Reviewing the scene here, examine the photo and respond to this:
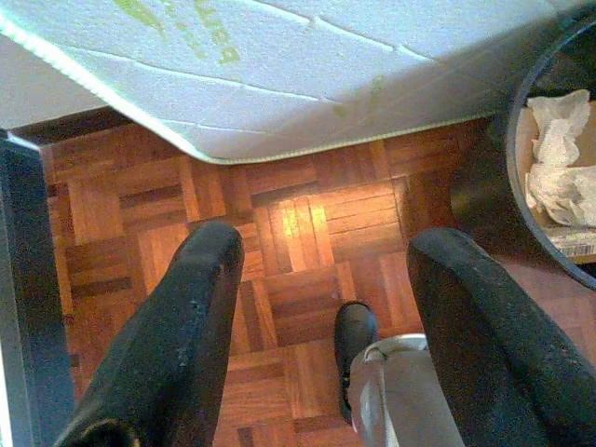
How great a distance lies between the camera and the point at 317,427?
64.8cm

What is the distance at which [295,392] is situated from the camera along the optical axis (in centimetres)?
65.4

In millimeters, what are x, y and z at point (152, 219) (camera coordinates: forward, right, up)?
(702, -268, 13)

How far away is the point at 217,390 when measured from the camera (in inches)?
2.91

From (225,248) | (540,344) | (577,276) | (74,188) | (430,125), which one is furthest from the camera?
(74,188)

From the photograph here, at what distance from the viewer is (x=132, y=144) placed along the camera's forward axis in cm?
70.9

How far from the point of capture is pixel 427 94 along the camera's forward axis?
1.522 ft

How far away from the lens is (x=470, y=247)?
0.283ft

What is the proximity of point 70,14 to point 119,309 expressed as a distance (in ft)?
1.93

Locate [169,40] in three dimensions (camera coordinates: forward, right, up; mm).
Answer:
(260, -88, 129)

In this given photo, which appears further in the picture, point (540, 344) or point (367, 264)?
point (367, 264)

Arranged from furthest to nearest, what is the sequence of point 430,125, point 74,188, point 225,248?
point 74,188, point 430,125, point 225,248

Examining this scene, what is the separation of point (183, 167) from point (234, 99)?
13.98 inches

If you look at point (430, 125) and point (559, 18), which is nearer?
point (559, 18)

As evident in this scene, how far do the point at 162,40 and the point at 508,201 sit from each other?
32.2cm

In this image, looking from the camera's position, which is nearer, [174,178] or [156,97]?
[156,97]

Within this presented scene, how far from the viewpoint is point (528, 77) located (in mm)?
334

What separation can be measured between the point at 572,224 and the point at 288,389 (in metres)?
0.50

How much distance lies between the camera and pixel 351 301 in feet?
2.13

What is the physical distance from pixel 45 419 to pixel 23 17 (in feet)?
2.26

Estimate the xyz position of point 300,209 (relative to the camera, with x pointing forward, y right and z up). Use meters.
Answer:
(0.663, 0.007, 0.030)

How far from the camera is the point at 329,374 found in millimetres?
649

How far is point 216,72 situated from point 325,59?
0.10m
